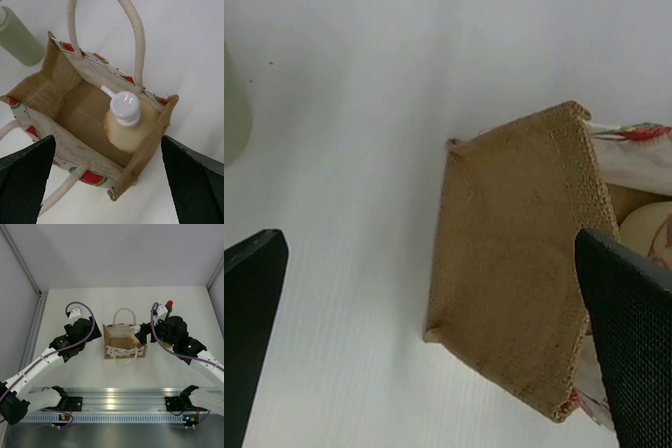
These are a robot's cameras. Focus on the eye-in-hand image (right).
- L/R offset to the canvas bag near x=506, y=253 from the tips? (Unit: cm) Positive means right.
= 4.6
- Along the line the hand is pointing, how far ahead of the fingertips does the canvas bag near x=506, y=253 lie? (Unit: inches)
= 2.7
